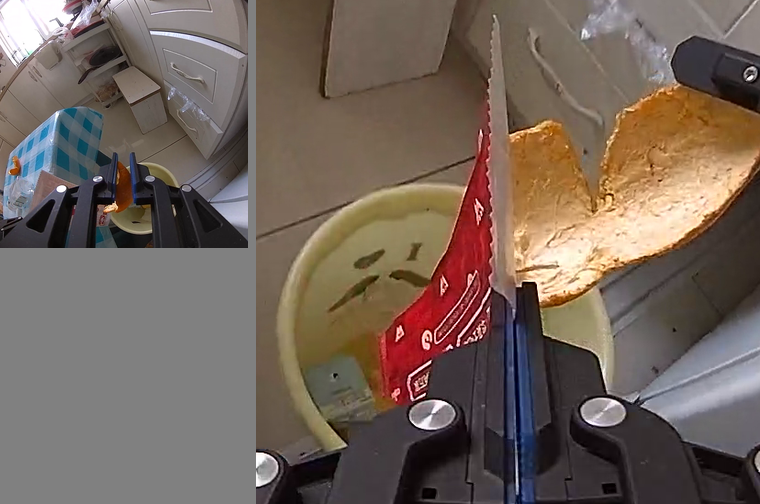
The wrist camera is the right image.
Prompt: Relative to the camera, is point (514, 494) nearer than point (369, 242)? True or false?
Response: True

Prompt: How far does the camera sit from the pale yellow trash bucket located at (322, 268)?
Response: Roughly 370 mm

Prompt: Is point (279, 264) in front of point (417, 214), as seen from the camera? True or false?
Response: False

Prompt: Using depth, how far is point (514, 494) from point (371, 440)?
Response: Roughly 22 mm

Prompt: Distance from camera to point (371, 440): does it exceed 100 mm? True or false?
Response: False

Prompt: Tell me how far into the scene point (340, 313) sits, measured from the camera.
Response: Roughly 479 mm

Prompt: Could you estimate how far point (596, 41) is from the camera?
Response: Roughly 518 mm

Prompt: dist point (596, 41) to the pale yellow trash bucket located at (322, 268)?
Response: Roughly 338 mm

